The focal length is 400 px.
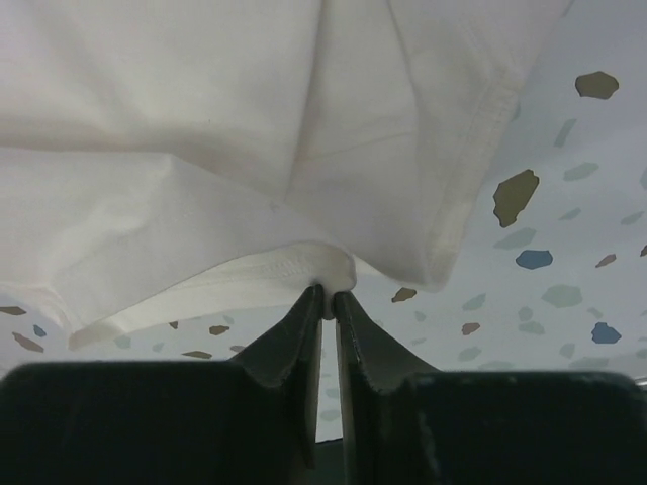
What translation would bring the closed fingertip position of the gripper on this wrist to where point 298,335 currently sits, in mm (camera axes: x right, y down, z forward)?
(-7, 4, -52)

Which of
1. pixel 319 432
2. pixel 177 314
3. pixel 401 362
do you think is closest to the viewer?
pixel 401 362

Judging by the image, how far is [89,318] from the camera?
0.184 m

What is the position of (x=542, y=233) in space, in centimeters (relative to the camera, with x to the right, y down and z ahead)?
(8.8, -0.6, 16.5)

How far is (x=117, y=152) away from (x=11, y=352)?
193 mm

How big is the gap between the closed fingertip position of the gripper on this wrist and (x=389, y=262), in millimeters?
32

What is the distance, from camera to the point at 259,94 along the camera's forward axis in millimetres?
126

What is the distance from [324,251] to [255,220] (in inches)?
1.15

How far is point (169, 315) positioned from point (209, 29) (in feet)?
0.446

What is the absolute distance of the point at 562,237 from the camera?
0.166 meters

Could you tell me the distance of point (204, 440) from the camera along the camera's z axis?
0.040 metres

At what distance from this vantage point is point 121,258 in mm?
165

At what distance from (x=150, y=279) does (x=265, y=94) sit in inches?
3.60

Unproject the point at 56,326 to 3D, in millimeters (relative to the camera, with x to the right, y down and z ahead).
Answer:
(-160, 45, 228)

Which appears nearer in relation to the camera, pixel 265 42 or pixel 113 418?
pixel 113 418

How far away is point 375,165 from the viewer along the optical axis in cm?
14.2

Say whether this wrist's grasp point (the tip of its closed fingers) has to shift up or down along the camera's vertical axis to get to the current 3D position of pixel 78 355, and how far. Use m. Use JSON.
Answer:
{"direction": "down", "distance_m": 0.049}

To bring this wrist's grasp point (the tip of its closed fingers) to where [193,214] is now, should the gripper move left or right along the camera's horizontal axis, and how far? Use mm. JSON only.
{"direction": "left", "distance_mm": 50}

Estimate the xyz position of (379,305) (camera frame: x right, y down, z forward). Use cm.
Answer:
(2.4, 2.9, 20.1)

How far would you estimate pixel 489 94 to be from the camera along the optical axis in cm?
12.6

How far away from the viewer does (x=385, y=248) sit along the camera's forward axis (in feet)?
0.523

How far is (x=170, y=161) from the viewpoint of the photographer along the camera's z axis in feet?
0.463

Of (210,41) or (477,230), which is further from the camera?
(477,230)

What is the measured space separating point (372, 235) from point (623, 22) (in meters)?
0.101

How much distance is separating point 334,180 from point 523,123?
0.223ft

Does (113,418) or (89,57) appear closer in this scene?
(113,418)

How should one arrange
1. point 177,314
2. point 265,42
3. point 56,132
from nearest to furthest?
point 265,42 < point 56,132 < point 177,314
